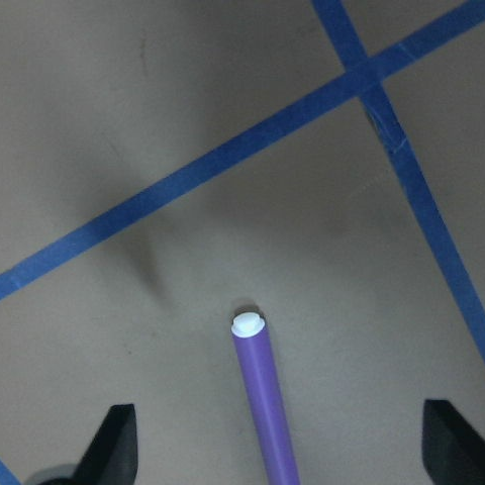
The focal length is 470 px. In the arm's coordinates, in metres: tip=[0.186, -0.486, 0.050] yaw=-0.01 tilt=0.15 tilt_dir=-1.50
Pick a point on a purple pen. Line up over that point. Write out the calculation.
Purple pen: at (250, 332)
Spot straight below the gripper: (267, 346)
Error right in the picture ~ -0.008 m
Error up in the picture ~ 0.007 m
Picture right, in the arm's axes = (cos(yaw), sin(yaw)) = (cos(-0.01), sin(-0.01)) = (1.000, -0.010)
Picture up, in the arm's axes = (-sin(yaw), cos(yaw)) = (0.010, 1.000)
Move = error right * picture right + error up * picture up = -0.008 * (1.000, -0.010) + 0.007 * (0.010, 1.000) = (-0.008, 0.007) m
Target = tip + move = (0.186, -0.486) + (-0.008, 0.007) = (0.178, -0.479) m
Length of the move = sqrt((-0.008)**2 + 0.007**2) = 0.011 m
Lined up already (within 0.02 m)? 0.011 < 0.02, so yes
